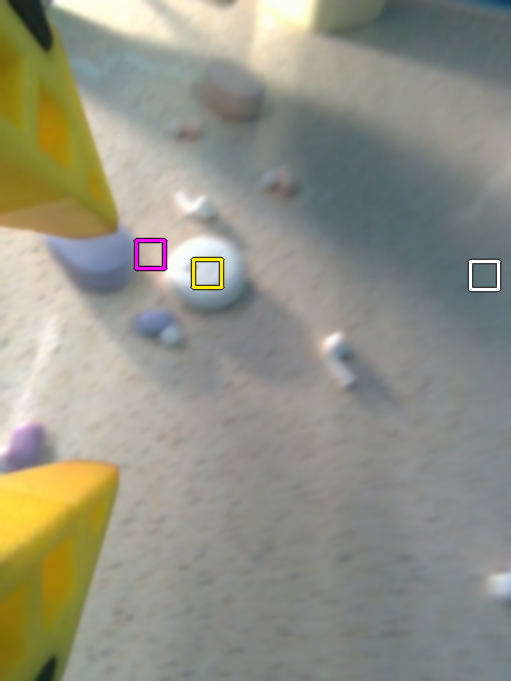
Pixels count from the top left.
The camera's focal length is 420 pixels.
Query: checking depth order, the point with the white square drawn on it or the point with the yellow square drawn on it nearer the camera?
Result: The point with the yellow square drawn on it is the nearer one.
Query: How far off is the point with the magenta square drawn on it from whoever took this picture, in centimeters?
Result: Maybe 27.4 cm.
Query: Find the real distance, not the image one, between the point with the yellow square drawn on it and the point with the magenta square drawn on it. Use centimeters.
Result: Close to 5.2 cm.
